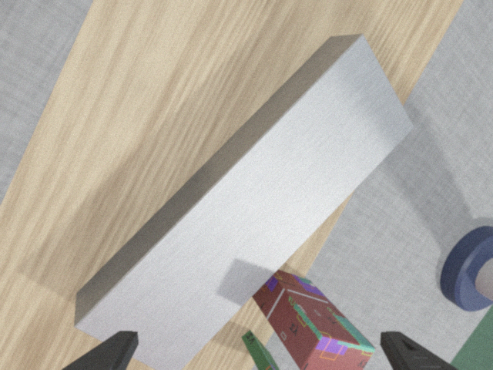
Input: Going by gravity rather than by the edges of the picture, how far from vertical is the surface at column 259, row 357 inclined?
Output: 0°
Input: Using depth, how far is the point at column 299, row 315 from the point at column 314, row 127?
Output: 12 cm
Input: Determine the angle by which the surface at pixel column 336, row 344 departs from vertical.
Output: 90°
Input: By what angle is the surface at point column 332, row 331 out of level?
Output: 90°
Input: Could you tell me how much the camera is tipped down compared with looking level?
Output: 61°
